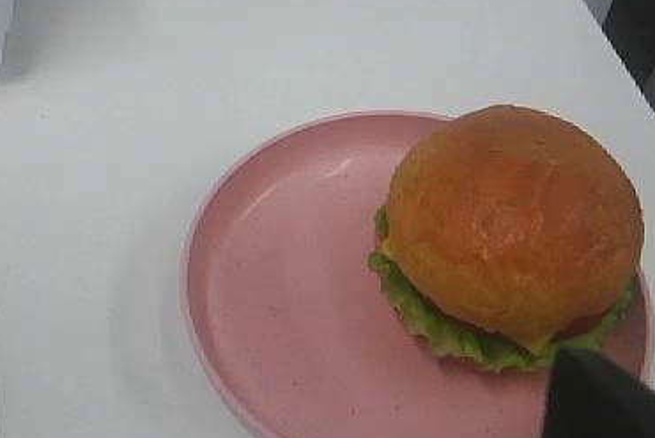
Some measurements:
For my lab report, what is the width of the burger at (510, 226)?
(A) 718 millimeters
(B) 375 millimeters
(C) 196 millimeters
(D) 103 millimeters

(D) 103 millimeters

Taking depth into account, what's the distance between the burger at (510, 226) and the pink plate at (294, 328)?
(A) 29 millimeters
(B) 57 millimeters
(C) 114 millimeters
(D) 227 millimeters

(C) 114 millimeters

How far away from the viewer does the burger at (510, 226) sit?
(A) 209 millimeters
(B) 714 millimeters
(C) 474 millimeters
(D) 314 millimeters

(D) 314 millimeters

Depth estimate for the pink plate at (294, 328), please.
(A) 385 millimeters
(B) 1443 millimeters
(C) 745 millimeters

(A) 385 millimeters

